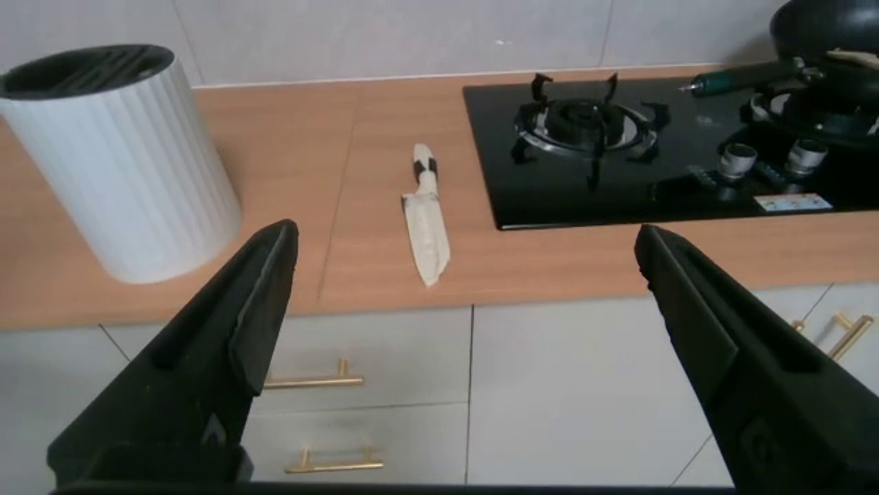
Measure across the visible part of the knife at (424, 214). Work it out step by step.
True span ≈ 4.4 cm
Edge pixels: (405, 217), (442, 212)
Span in the image = √((442 - 405)² + (217 - 212)²) = 37 px
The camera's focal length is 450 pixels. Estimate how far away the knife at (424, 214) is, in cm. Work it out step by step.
Depth = focal length · true span / span in the image = 450 · 4.4 / 37 = 53.5 cm
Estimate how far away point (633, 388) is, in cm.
64.1
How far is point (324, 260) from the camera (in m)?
0.488
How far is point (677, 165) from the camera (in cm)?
61.9
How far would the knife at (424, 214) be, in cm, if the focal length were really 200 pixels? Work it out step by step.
Depth = focal length · true span / span in the image = 200 · 4.4 / 37 = 23.8 cm
